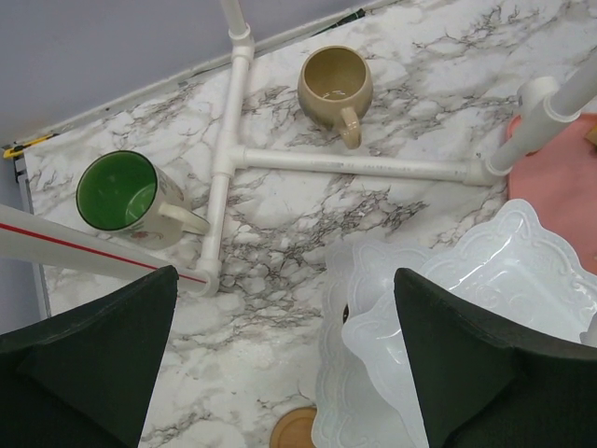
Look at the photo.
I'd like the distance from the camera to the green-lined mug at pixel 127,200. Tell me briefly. Somewhere near 0.490 m.
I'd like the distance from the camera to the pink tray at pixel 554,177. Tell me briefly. Somewhere near 0.490 m.
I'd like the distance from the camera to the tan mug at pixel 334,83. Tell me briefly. Somewhere near 0.508 m.
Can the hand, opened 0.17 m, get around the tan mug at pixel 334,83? Yep.
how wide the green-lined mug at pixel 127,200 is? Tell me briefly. About 0.094 m across.
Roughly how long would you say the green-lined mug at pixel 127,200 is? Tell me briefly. Roughly 0.141 m at its longest.
